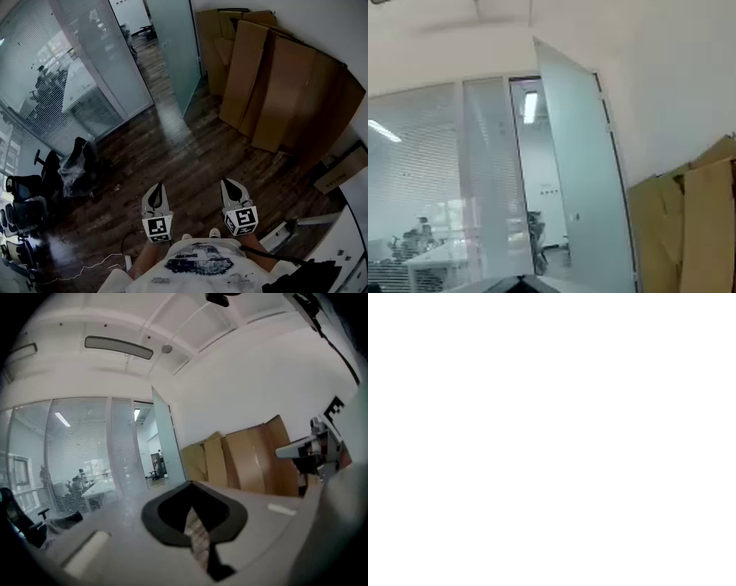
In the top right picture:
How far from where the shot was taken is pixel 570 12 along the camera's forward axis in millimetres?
2217

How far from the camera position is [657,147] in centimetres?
155.0

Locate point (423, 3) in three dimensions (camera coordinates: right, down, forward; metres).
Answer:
(-1.374, -1.649, 1.949)

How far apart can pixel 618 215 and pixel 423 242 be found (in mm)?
1554

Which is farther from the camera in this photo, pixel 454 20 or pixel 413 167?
pixel 454 20

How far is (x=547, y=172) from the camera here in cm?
170.3

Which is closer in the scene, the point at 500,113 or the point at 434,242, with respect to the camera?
the point at 434,242

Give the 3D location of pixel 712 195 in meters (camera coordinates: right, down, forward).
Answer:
(0.744, 0.204, 0.873)

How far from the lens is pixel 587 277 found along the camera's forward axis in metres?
1.176

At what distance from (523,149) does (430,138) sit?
0.766m

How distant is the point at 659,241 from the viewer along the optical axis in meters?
1.265

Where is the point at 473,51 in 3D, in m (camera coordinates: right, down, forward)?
(-0.709, -0.894, 1.859)

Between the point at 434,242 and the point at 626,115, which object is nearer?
the point at 434,242

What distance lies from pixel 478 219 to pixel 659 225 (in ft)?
4.009

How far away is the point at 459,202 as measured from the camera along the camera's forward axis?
1478 millimetres

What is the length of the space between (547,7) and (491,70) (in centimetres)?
103.3

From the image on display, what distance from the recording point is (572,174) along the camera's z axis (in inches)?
50.55

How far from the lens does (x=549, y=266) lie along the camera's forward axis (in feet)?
4.886

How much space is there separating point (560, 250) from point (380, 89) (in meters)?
2.124

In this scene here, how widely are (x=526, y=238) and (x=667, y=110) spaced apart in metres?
1.379

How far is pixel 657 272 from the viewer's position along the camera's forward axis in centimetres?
121.7
